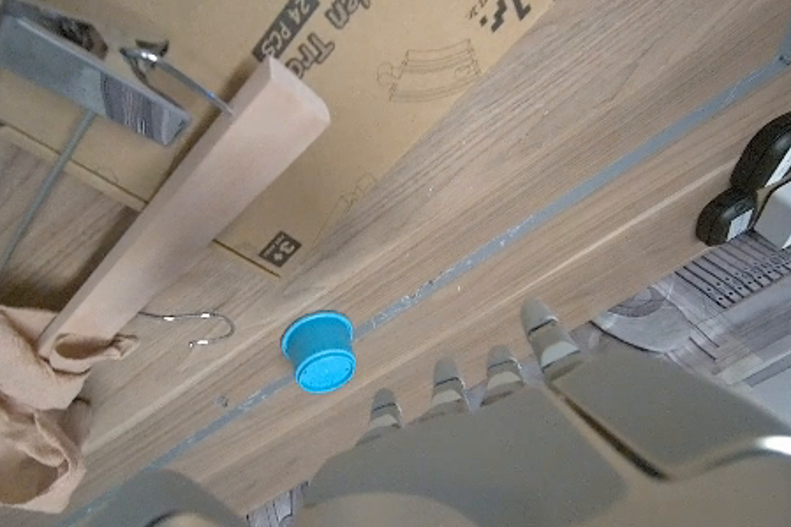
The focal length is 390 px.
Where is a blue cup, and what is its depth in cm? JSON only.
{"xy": [319, 335], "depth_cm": 37.4}
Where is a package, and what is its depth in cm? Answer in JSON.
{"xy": [390, 53], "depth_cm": 17.7}
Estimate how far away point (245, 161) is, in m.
0.185
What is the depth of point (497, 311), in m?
0.490
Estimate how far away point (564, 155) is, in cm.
34.3
